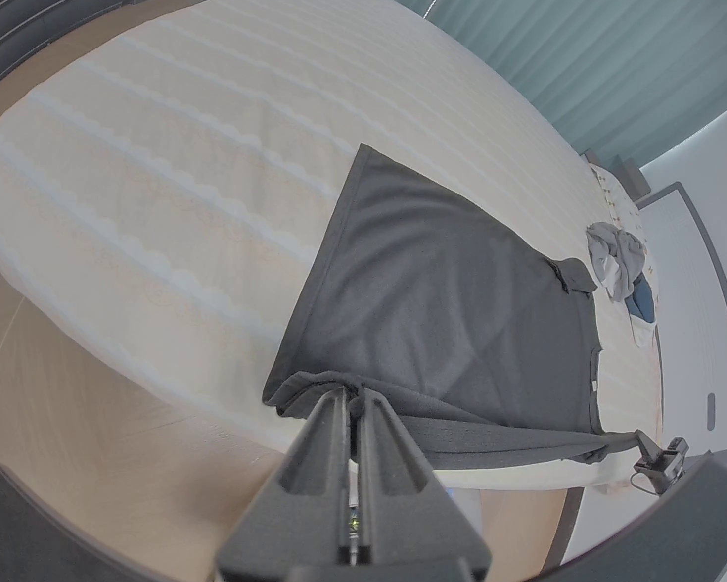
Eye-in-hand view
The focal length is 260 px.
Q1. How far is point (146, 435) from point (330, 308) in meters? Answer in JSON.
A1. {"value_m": 0.561}

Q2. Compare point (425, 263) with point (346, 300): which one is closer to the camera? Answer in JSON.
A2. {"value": "point (346, 300)"}

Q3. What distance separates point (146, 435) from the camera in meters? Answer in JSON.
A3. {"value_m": 0.407}

